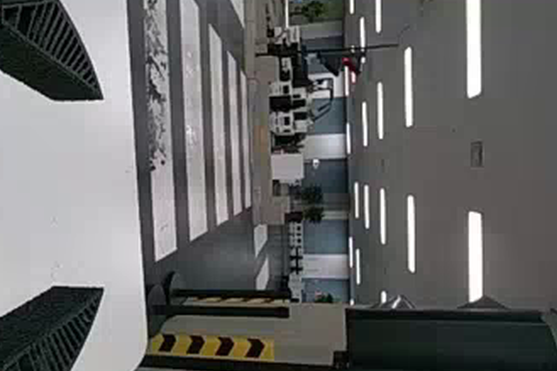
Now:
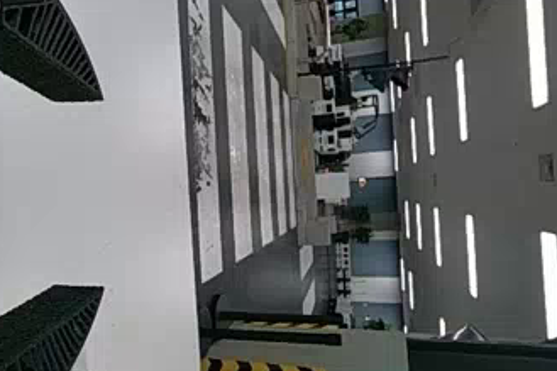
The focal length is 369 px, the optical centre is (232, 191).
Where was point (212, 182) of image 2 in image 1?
[167, 161]
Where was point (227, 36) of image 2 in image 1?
[184, 12]
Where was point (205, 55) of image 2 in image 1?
[160, 30]
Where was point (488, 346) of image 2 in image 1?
[414, 313]
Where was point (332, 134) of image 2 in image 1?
[288, 116]
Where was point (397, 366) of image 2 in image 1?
[337, 334]
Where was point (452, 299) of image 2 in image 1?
[393, 273]
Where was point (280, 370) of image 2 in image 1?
[231, 342]
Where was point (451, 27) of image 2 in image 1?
[402, 16]
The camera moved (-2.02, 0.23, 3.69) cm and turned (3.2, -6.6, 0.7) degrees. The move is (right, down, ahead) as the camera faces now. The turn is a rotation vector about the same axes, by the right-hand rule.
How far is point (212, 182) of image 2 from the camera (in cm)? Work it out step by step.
Same point in image 1: (167, 161)
Lens distortion: small
Corrected for the turn = (167, 161) rotated by (-3.2, 6.6, -0.7) degrees = (210, 182)
Shift in x = 210 − 212 = -2 px, too small to triangulate
Estimated depth ≈ 273.4 cm
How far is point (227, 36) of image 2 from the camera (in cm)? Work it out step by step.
Same point in image 1: (184, 12)
Lens distortion: small
Corrected for the turn = (184, 12) rotated by (-3.2, 6.6, -0.7) degrees = (225, 39)
Shift in y = 39 − 36 = 3 px, too small to triangulate
Estimated depth ≈ 327.9 cm
